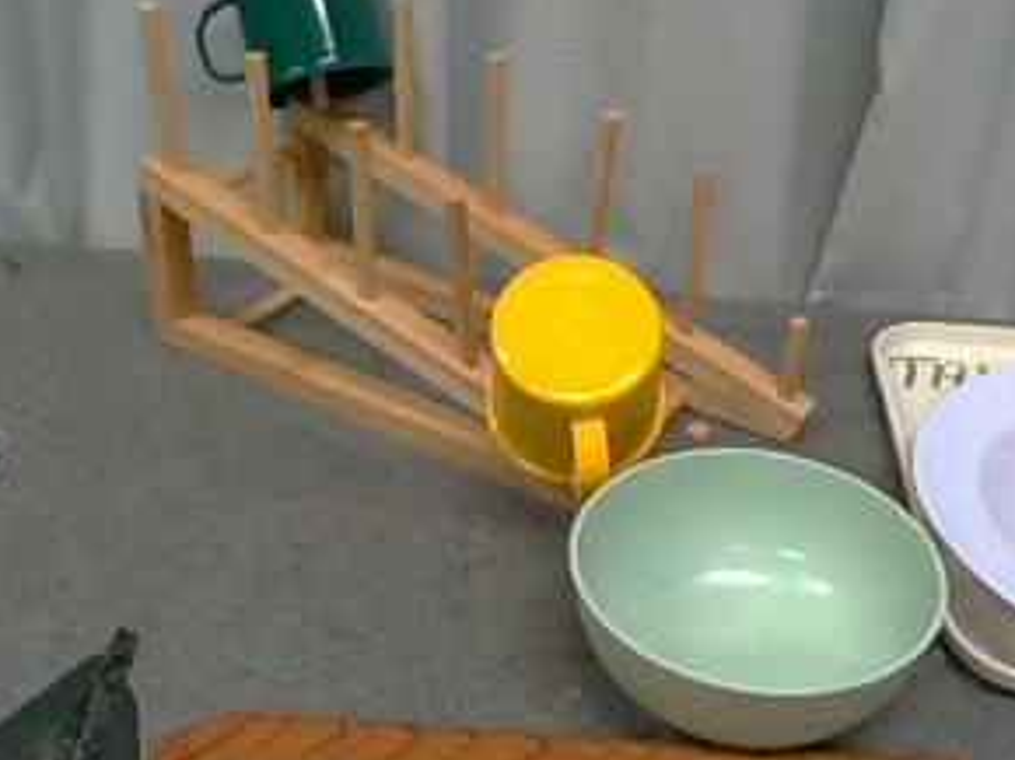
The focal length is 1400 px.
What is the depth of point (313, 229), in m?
0.762
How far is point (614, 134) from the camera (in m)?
0.672
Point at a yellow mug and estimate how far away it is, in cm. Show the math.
Position in the image: (575, 404)
Edges: (495, 376), (659, 376)
Size in the image = 659 - 495 = 164 px
Real size ≈ 6.3 cm
Depth = focal length × real size / size in the image = 1400 × 6.3 / 164 = 53.8 cm
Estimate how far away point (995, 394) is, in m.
0.682
